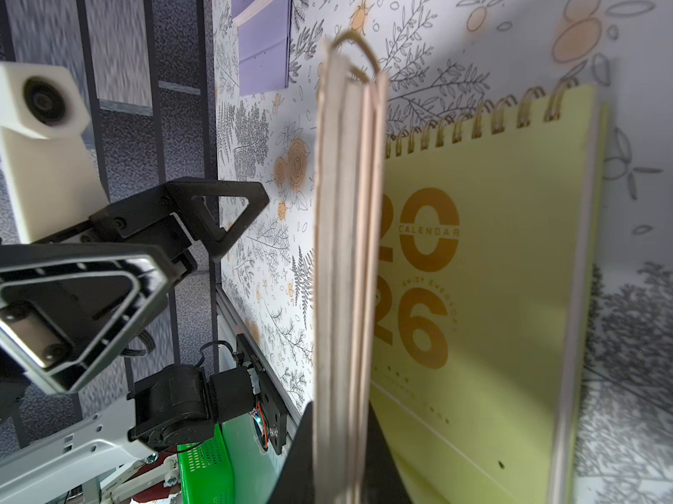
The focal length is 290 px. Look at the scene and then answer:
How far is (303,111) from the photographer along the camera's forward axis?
0.823ft

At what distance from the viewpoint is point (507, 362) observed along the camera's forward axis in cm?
11.3

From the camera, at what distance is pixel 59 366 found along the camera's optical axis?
4.74 inches

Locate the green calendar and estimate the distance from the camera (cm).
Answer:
[496, 261], 11.3 cm

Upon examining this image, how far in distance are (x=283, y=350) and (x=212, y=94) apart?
50.2 centimetres

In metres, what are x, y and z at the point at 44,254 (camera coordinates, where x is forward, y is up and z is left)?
(0.112, -0.001, 0.117)

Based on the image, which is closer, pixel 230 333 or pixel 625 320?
pixel 625 320

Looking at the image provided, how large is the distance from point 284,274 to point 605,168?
272mm

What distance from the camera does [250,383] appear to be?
0.41m

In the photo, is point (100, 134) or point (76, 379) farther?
point (100, 134)

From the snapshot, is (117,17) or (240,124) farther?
(117,17)

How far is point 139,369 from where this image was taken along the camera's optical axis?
628 mm

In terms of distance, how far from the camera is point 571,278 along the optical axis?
9.5 cm

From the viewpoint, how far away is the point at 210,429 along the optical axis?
36.1cm

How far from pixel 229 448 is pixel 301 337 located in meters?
0.56

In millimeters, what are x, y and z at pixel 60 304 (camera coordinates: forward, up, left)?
(122, -21, 120)

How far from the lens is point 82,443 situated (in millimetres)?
303

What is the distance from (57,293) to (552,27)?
217 millimetres
